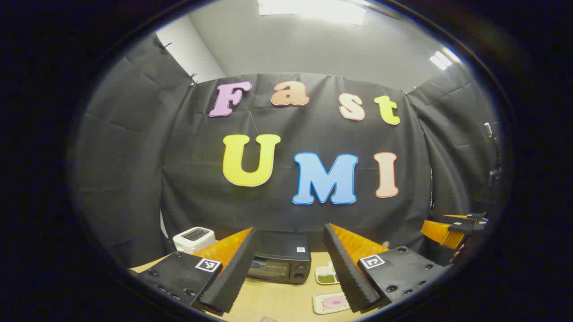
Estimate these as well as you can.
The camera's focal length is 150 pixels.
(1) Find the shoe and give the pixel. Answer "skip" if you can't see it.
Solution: skip
